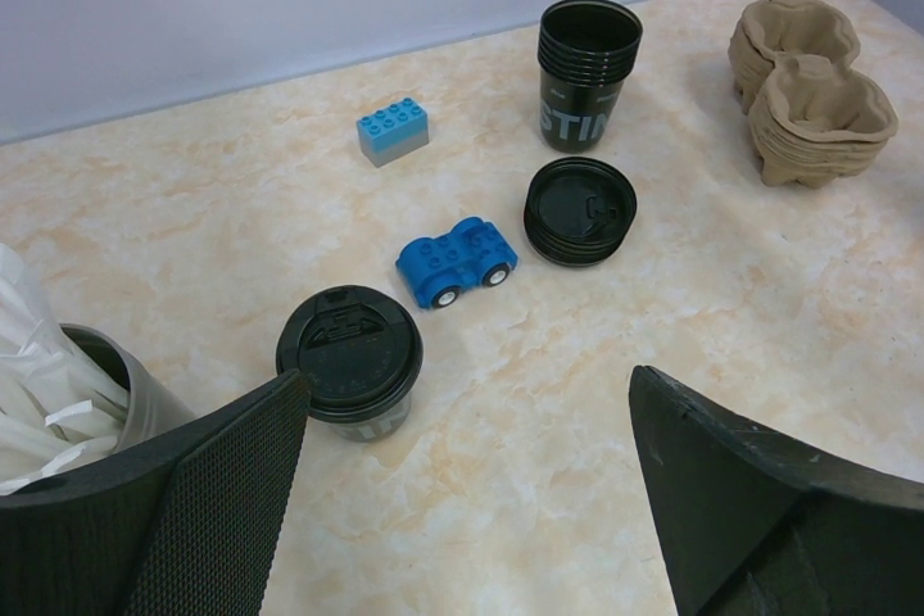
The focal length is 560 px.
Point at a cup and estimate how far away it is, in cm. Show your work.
Position in the image: (589, 32)
Edges: (542, 76), (626, 76)
Span in the image = 626 - 542 = 84 px
Real span ≈ 7.5 cm
Distance = focal length * real span / span in the image = 560 * 7.5 / 84 = 50.0 cm
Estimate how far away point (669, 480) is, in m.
0.12
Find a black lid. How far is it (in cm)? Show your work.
Position in the image: (352, 339)
Edges: (309, 298), (392, 406)
Span in the image = sqrt((392 - 309)^2 + (406 - 298)^2) = 136 px
Real span ≈ 8.7 cm
Distance = focal length * real span / span in the image = 560 * 8.7 / 136 = 35.8 cm
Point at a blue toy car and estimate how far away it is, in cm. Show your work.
Position in the image: (469, 259)
Edges: (407, 283), (506, 241)
Span in the image = sqrt((506 - 407)^2 + (283 - 241)^2) = 108 px
Real span ≈ 9.6 cm
Distance = focal length * real span / span in the image = 560 * 9.6 / 108 = 49.8 cm
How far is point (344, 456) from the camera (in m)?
0.40
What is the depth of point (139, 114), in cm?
60.6
